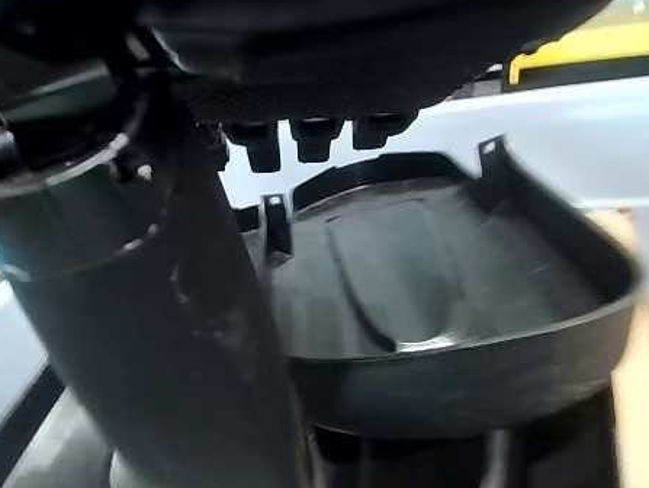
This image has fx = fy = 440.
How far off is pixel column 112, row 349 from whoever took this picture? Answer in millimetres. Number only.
58
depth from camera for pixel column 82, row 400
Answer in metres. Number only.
0.064
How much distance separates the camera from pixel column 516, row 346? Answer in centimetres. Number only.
13.8
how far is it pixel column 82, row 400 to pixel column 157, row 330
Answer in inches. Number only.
0.8
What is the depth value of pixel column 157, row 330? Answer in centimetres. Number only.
5.9
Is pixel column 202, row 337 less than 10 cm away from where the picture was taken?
Yes.
